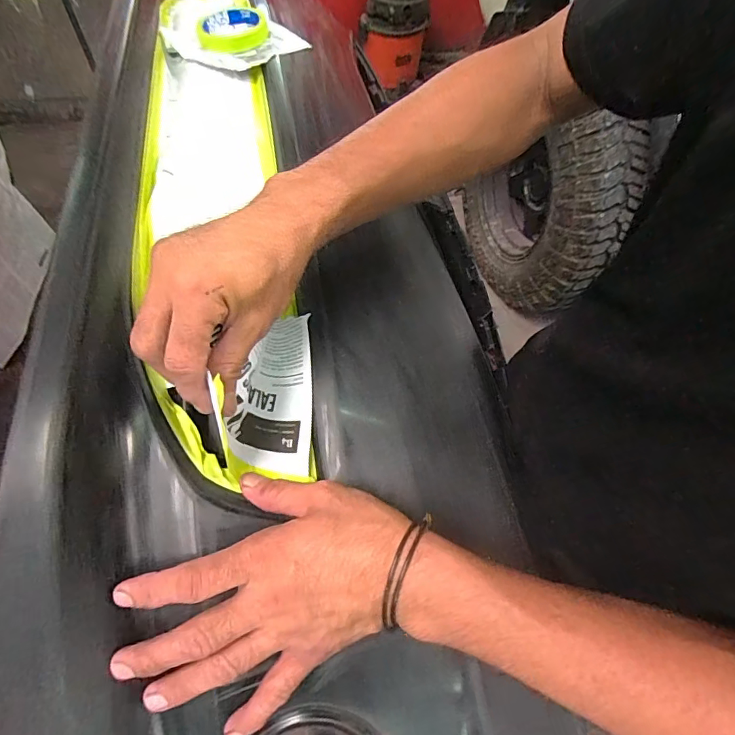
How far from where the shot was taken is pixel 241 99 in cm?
59.7

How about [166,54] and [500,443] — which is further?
[166,54]

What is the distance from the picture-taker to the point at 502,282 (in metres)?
1.578

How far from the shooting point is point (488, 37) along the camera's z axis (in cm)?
130.8

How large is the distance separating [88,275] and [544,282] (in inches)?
48.64

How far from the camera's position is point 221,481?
339 millimetres

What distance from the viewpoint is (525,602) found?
0.258 meters

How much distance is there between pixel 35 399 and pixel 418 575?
1.027 ft

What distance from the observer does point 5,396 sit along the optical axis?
1.311m

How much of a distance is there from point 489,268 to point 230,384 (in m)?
1.520

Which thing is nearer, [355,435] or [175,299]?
[175,299]

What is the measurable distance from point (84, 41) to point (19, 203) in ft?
3.008

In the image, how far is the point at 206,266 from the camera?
264 mm

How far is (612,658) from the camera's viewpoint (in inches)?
9.49

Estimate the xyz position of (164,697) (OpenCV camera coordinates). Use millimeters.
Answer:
(-121, 197, 275)

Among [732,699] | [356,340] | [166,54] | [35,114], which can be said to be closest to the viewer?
[732,699]

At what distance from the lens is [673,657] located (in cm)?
23.8

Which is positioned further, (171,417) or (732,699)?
(171,417)

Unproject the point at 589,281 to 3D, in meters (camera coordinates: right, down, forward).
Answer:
(0.591, -0.230, 1.270)

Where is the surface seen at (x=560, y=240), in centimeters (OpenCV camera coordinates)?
(48.7, -32.4, 120.4)

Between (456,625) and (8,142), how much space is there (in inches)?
98.26

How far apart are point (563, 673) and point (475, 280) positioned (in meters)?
0.490

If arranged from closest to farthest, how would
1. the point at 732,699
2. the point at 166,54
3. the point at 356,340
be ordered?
the point at 732,699, the point at 356,340, the point at 166,54
